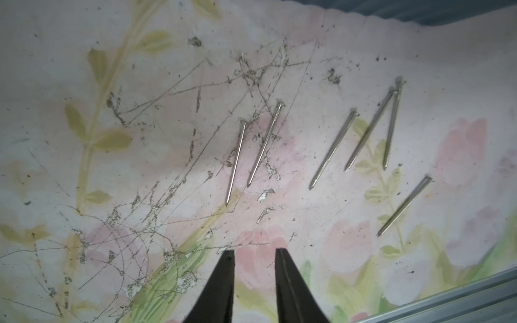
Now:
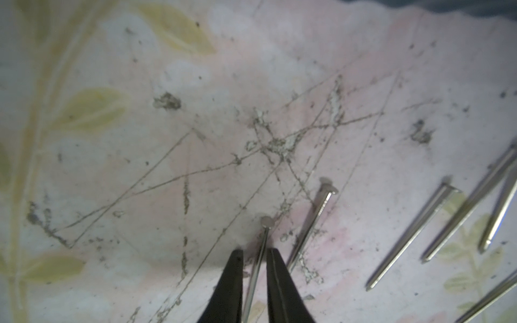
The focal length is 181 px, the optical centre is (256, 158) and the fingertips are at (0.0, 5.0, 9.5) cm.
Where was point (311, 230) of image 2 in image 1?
[271, 134]
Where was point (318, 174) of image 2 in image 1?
[275, 96]
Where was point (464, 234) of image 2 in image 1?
[371, 154]
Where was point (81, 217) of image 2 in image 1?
[136, 106]
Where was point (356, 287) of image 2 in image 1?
[303, 187]
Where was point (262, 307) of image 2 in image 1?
[239, 194]
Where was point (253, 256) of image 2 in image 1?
[235, 150]
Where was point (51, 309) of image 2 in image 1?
[103, 174]
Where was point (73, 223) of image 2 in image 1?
[131, 110]
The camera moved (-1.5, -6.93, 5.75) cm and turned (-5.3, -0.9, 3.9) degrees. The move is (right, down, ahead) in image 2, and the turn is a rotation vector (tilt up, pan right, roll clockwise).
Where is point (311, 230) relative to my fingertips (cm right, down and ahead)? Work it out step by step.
In image 1: (271, 134)
Lens distortion: small
With the camera's turn undone = (271, 134) rotated by (5.3, 0.9, -3.9) degrees = (272, 116)
Parallax in y = 116 - 230 = -114 px
Pixels from centre = 116 - 158 = -42 px
Depth = (focal length * move down - pixels from centre * move ahead) / parallax = (181 * (-6.93) - (-42) * 5.75) / (-114) = (-1254.33 - (-241.5)) / (-114) = -1012.83 / (-114) = 8.9 cm
Right of the camera ~ 2.7 cm
Down from the camera ~ 3.3 cm
From the fingertips = (right, down, depth) - fingertips = (2.7, 3.3, 8.9) - (0.0, 5.0, 9.5) = (2.7, -1.7, -0.6) cm
Between the fingers? no
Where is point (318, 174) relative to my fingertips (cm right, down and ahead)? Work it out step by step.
In image 1: (275, 96)
Lens distortion: small, but non-square pixels can throw off triangulation
Depth ~ 8.6 cm
Right of the camera = (x - centre x) * depth / focal length = (318 - 256) * 8.6 / 181 = 2.9 cm
Down from the camera = (y - centre y) * depth / focal length = (174 - 158) * 8.6 / 181 = 0.8 cm
From the fingertips = (right, down, depth) - fingertips = (2.9, 0.8, 8.6) - (0.0, 5.0, 9.5) = (2.9, -4.2, -0.9) cm
Between the fingers? no
